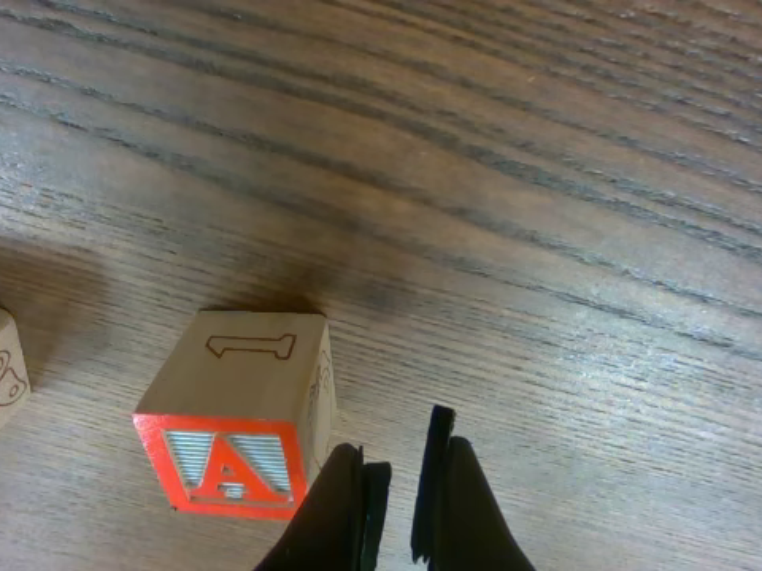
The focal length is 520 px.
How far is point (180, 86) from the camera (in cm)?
8.7
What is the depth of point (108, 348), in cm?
12.4
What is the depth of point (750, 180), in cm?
8.6
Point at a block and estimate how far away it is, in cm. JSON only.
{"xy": [234, 414], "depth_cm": 9.1}
